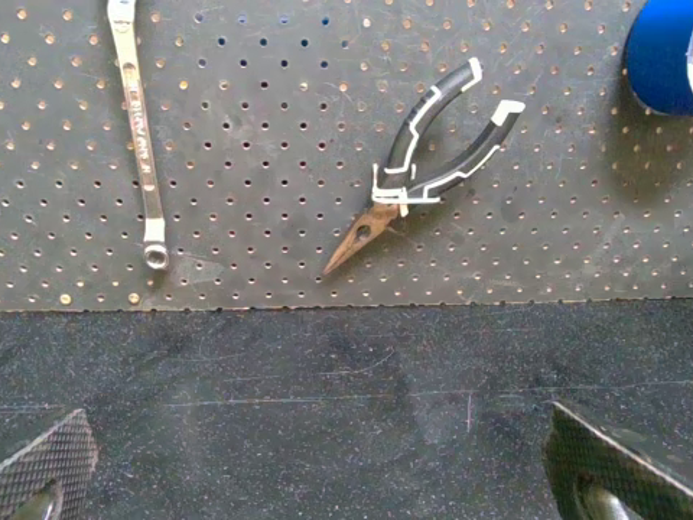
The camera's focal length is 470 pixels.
What depth does the camera see point column 237, row 182 at?
=> 12.8 inches
Let me know whether point column 358, row 356 is farther from the camera than 8 inches. (yes/no)
=> yes
Point column 94, row 475 vs point column 159, row 384: is the first one farther from the camera? (yes/no)
=> no
Tell me the distance from the viewpoint to point column 651, row 188.
=> 14.9 inches
Could you tell me how far apart point column 121, row 210 and point column 94, row 475 really are?
=> 6.9 inches
So how much further back is point column 121, row 210 than point column 137, row 45, then?
=> 1.7 inches
